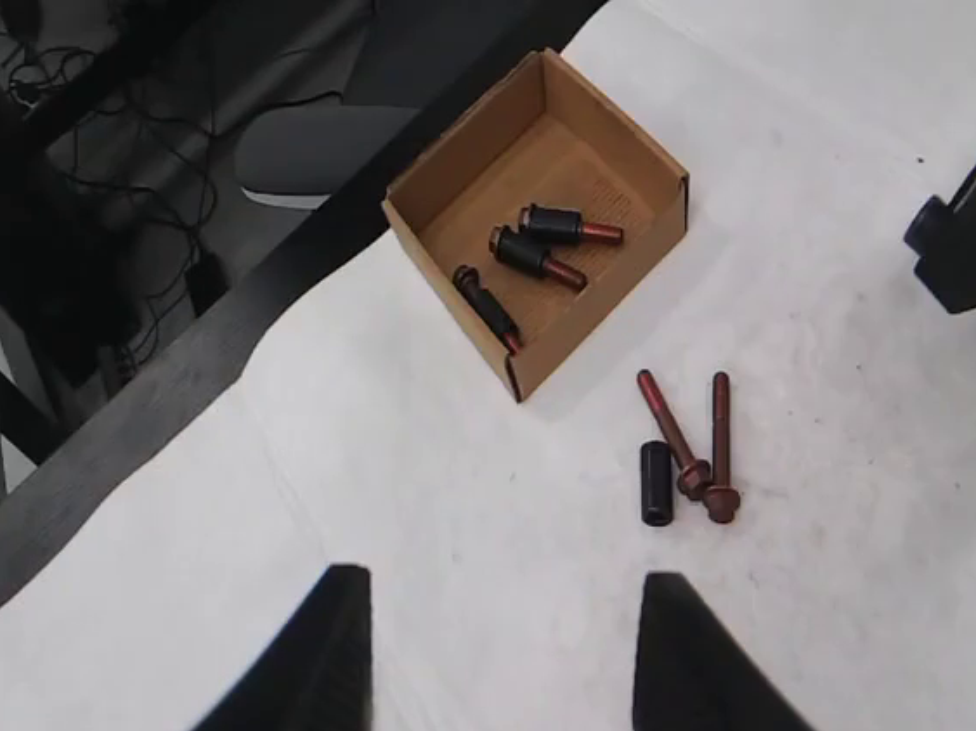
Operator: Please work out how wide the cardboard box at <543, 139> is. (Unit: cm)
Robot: The cardboard box at <543, 139> measures 15.2 centimeters across.
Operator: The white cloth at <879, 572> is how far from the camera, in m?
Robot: The distance from the camera to the white cloth at <879, 572> is 0.398 meters.
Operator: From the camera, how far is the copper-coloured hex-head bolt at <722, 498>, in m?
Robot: From the viewpoint of this photo, the copper-coloured hex-head bolt at <722, 498> is 0.422 meters away.
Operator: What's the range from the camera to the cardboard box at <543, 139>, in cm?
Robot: The distance from the camera to the cardboard box at <543, 139> is 58.7 centimeters.
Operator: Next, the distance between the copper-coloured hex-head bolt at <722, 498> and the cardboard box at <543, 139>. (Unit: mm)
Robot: The Euclidean distance from the copper-coloured hex-head bolt at <722, 498> to the cardboard box at <543, 139> measures 288 millimeters.
